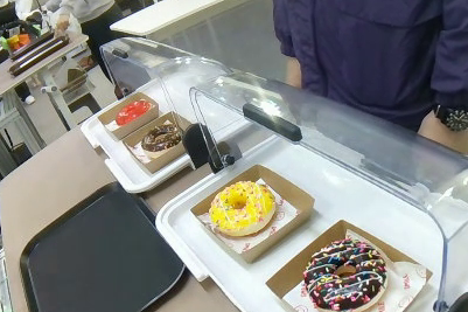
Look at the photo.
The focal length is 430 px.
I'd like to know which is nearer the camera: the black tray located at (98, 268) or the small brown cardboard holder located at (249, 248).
the small brown cardboard holder
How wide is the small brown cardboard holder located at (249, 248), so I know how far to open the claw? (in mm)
128mm
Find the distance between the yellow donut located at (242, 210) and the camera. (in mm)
564mm
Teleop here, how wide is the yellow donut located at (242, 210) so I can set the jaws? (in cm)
8.8cm
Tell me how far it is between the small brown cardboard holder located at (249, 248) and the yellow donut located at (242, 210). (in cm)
5.9cm
